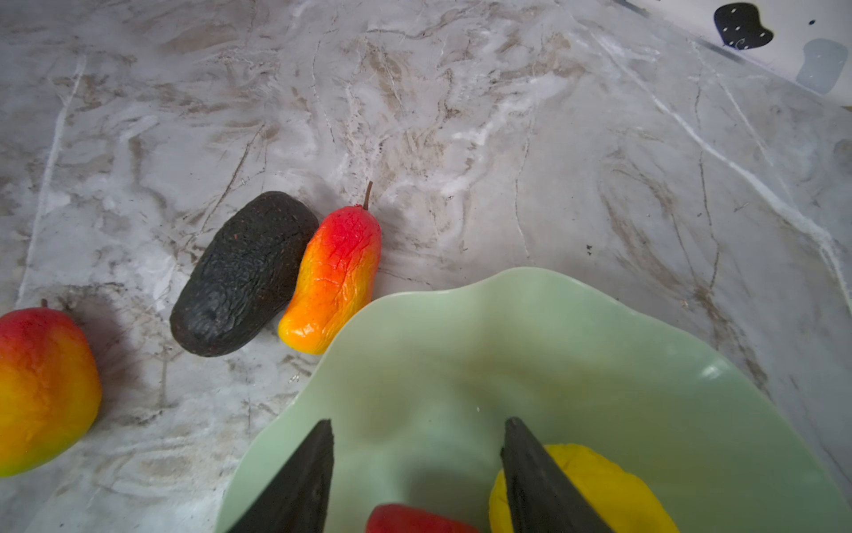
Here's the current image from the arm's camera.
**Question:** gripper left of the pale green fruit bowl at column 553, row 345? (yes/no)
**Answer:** yes

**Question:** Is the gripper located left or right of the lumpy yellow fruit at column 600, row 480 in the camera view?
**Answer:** left

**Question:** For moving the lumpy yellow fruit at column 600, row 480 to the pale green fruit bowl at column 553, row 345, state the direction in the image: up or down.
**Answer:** up

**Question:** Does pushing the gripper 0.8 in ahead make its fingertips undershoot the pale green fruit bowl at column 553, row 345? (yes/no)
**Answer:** yes

